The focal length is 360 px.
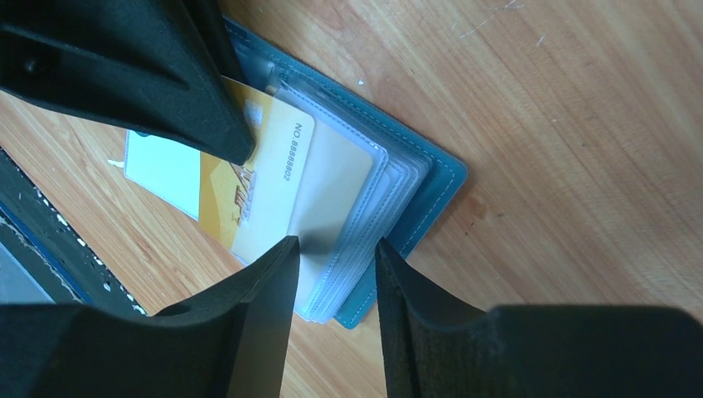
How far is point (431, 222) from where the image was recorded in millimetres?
135

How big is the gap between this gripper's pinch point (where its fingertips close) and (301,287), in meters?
0.028

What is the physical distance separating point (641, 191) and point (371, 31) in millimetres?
101

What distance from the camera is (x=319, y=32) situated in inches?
5.22

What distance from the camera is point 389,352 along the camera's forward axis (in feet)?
0.310

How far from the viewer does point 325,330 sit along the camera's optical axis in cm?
19.7

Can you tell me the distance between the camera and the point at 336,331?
193 mm

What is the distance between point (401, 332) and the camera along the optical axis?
74 millimetres

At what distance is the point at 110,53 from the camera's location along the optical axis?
0.367 ft

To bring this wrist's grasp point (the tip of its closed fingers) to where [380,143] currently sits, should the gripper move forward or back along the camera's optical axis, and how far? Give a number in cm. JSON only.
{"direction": "back", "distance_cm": 2.8}

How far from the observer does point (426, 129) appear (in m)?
0.130

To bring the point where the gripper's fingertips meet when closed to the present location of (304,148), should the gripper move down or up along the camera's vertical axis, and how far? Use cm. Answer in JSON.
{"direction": "up", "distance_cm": 3.7}

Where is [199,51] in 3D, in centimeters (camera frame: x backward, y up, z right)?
(-11.6, 4.8, -4.9)

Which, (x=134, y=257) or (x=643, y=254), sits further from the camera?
(x=134, y=257)

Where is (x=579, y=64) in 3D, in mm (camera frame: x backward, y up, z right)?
(-103, 39, 68)

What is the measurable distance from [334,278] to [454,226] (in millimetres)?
53

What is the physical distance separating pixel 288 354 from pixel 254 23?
18.4 centimetres

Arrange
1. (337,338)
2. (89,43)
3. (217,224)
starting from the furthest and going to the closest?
(337,338), (217,224), (89,43)

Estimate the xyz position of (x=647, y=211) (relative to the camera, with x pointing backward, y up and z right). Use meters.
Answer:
(-0.111, -0.004, 0.094)

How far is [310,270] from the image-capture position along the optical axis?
0.505 feet

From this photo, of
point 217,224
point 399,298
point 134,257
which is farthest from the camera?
point 134,257

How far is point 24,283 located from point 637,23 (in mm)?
501

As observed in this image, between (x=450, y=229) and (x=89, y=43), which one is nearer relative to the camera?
(x=89, y=43)

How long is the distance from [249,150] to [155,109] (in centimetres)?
3.6

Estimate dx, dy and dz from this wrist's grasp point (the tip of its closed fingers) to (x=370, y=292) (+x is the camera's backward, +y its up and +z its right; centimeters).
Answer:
(-1.5, -2.4, 1.6)

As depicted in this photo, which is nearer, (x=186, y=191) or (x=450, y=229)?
(x=450, y=229)

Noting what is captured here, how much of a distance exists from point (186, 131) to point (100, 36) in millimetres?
38
